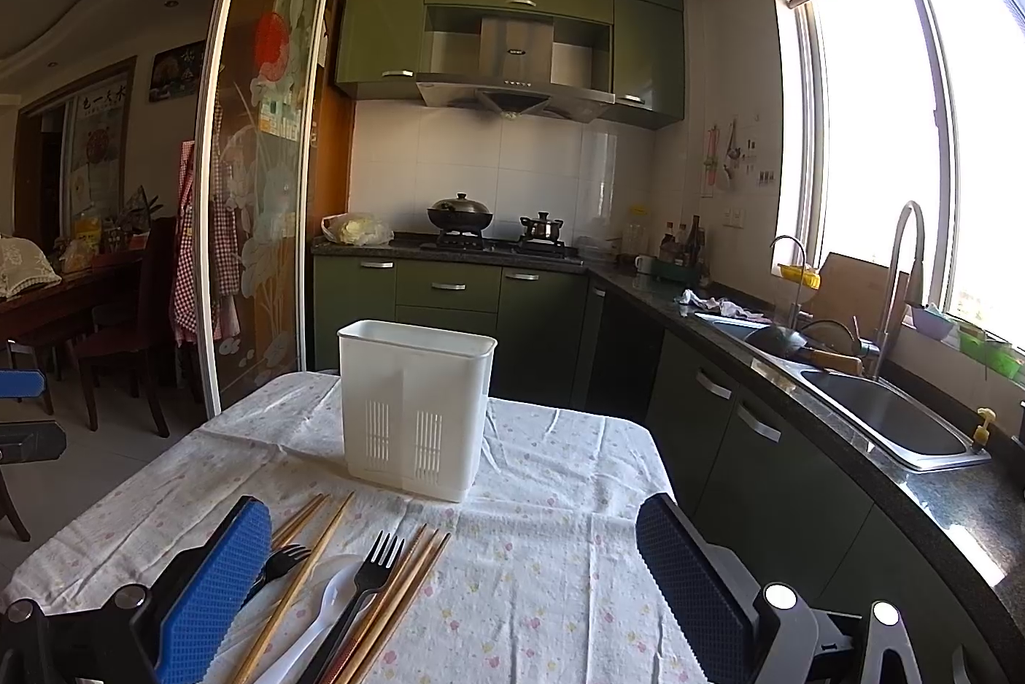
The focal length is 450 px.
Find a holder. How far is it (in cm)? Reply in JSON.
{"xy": [414, 401], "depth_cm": 41.2}
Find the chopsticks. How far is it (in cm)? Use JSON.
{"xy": [372, 635], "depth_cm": 27.8}
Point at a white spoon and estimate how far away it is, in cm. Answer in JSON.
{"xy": [292, 650], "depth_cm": 25.7}
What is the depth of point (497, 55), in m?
1.803
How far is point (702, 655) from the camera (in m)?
0.068
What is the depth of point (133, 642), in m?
0.053
